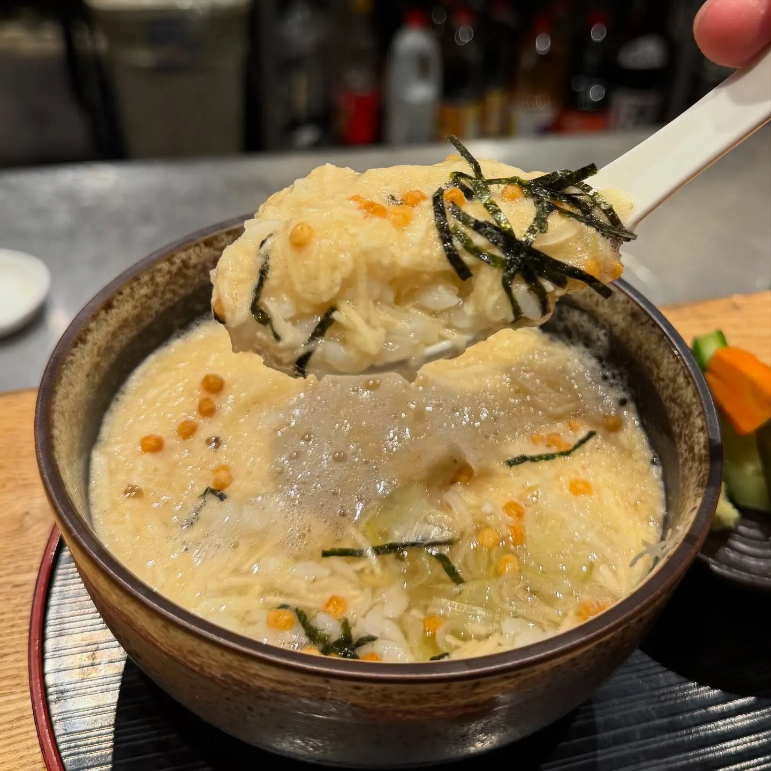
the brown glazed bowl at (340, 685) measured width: 14.2 centimetres
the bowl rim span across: 14.1 centimetres
